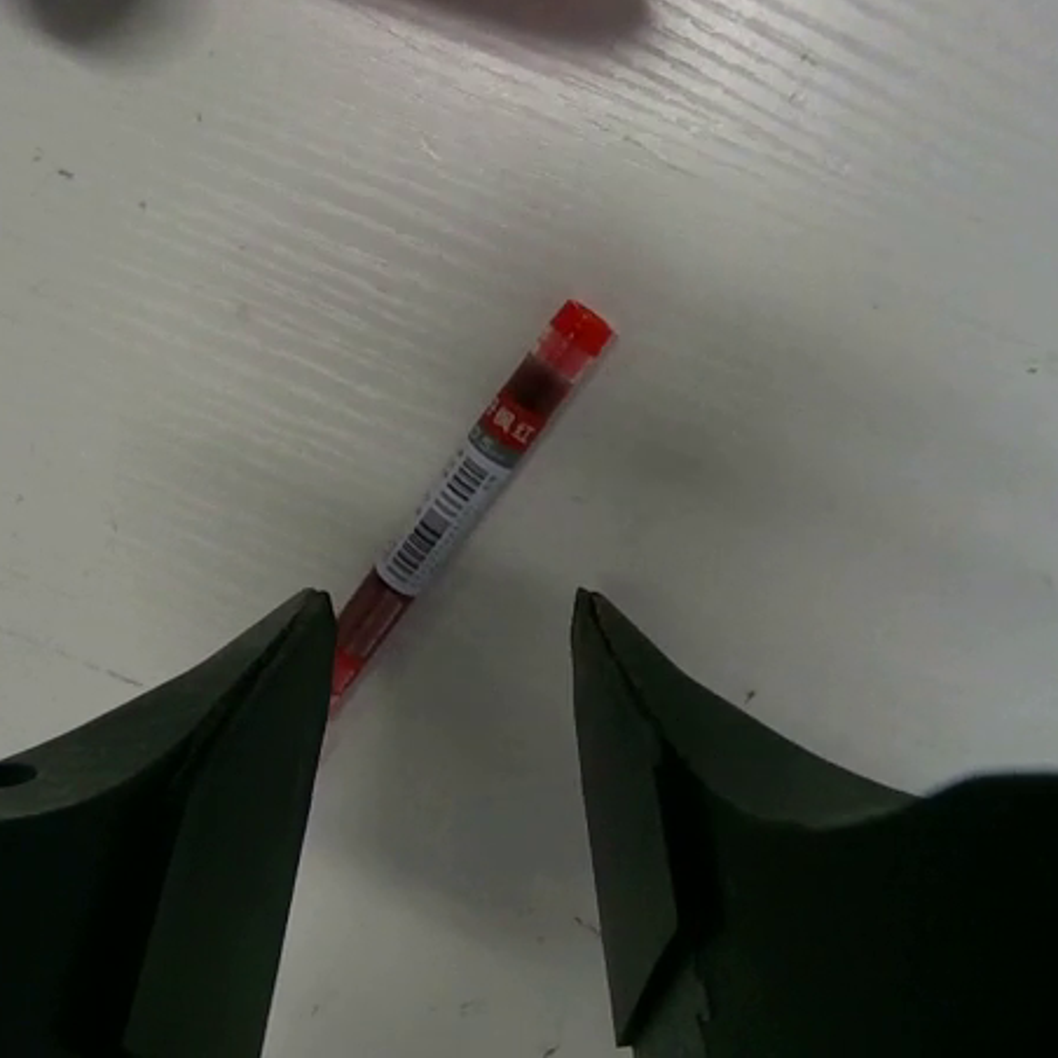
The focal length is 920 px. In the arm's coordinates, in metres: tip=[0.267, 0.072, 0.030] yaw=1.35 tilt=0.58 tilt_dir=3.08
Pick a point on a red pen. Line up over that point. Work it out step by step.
Red pen: at (478, 473)
Where the gripper would land: (467, 565)
Error right in the image ≈ 0.003 m
Error up in the image ≈ 0.019 m
Image right, in the arm's axes = (cos(yaw), sin(yaw)) = (cos(1.35), sin(1.35)) = (0.219, 0.976)
Image up, in the arm's axes = (-sin(yaw), cos(yaw)) = (-0.976, 0.219)
Move = error right · image right + error up · image up = 0.003 · (0.219, 0.976) + 0.019 · (-0.976, 0.219) = (-0.018, 0.007) m
Target = tip + move = (0.267, 0.072) + (-0.018, 0.007) = (0.249, 0.079) m
Length of the move = √((-0.018)² + 0.007²) = 0.019 m
Already lined up (within 0.02 m)? 0.019 < 0.02, so yes
